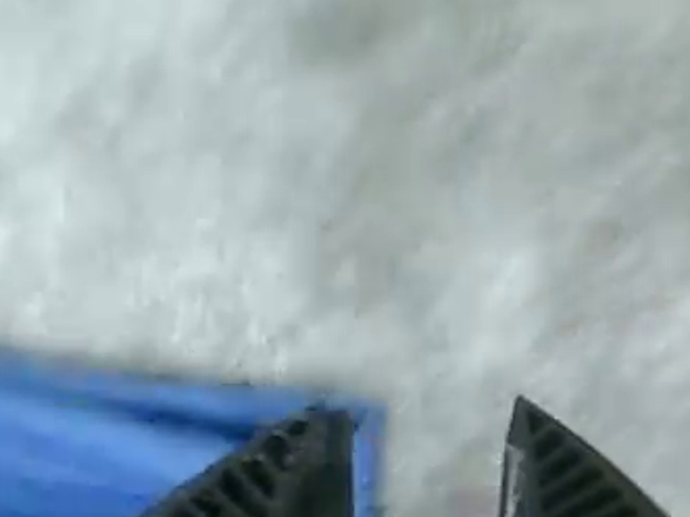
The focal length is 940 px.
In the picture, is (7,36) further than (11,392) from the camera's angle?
No

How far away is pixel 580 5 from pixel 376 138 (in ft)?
0.10

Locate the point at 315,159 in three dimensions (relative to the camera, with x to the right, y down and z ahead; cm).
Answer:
(-0.4, -1.3, 12.7)

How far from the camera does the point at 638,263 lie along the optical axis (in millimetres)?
131

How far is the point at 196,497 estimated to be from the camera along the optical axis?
11.0 cm

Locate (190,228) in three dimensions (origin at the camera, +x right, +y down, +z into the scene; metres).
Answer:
(-0.021, -0.004, 0.133)

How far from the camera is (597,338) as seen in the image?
0.449 feet

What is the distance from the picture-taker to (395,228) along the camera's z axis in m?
0.13

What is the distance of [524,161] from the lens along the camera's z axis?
0.12 m

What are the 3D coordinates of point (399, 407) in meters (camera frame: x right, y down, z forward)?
(0.008, 0.023, 0.145)

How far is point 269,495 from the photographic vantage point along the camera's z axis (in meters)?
0.11

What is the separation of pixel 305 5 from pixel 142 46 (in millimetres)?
21

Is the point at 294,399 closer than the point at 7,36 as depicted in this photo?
No

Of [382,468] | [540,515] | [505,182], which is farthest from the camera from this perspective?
[382,468]

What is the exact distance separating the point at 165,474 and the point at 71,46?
6.4 centimetres

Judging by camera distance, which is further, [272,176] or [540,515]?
[272,176]

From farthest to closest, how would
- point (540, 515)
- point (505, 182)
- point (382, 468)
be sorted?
point (382, 468) → point (505, 182) → point (540, 515)

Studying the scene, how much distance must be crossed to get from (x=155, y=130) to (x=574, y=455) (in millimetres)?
68

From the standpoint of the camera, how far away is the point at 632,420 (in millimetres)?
143

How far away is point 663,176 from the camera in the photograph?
12.4 centimetres

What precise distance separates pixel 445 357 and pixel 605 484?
0.126 feet

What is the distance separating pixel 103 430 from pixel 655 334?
84mm

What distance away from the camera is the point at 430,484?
152mm
